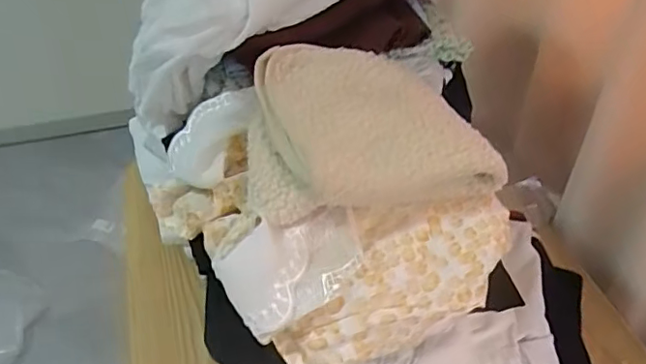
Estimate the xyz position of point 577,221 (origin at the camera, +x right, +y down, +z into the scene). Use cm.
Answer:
(35.2, 5.4, 76.9)

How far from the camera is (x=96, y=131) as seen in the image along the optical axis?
78.65 inches

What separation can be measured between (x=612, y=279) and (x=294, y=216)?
1.712 feet

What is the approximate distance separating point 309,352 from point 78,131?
184.3 cm

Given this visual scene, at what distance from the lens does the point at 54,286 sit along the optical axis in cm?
152.6

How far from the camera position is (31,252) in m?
1.614

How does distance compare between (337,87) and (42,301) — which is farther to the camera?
(42,301)

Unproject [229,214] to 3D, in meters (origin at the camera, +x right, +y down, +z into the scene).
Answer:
(-0.083, 0.029, 0.495)

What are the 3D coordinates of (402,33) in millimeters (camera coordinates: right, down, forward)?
(82, -153, 574)

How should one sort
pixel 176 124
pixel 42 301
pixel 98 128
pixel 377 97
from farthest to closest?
pixel 98 128 → pixel 42 301 → pixel 176 124 → pixel 377 97

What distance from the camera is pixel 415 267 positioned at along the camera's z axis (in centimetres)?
42.2

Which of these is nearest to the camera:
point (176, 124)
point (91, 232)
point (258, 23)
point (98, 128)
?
point (258, 23)

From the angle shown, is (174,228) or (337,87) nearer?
(337,87)

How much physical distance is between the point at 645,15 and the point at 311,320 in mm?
468

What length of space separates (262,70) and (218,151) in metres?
0.091

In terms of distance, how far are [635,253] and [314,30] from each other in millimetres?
491

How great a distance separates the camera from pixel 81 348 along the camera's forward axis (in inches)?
56.55

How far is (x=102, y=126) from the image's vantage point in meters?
1.988

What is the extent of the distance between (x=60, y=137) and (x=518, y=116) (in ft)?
5.533

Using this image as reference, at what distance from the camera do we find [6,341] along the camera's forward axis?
1.430 metres

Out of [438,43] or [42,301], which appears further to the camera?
[42,301]

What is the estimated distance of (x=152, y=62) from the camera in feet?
1.789

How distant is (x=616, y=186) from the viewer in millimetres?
697
